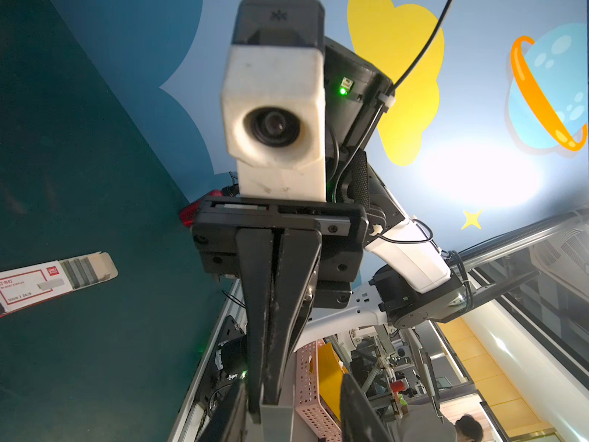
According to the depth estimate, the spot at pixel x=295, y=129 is eight centimetres from the camera.
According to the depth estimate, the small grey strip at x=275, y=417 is nine centimetres from the camera.
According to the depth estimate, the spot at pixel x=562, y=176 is sixty-seven centimetres from the camera.
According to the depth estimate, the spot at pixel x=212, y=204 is fourteen centimetres from the camera.
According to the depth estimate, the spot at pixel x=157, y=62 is fifty-six centimetres from the camera.
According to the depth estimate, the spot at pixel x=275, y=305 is eleven centimetres from the camera.
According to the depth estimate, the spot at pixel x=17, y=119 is thirty-four centimetres from the camera.
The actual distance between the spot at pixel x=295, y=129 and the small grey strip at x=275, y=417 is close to ten centimetres.
